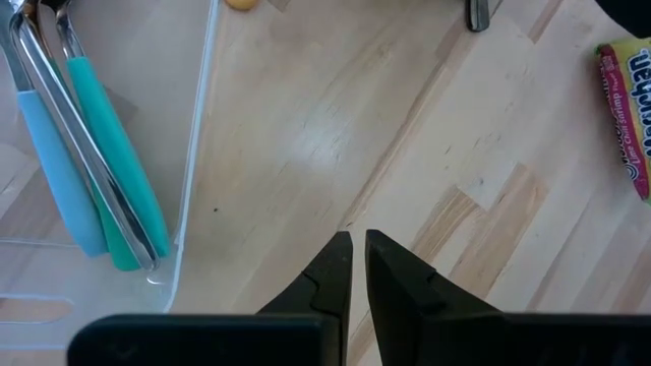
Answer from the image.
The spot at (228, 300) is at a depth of 21.1 centimeters.
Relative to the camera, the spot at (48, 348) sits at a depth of 18.6 centimeters.
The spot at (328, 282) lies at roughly 7.0 centimeters from the camera.
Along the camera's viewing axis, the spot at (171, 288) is 20.1 centimeters out.
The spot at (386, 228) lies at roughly 23.6 centimeters from the camera.
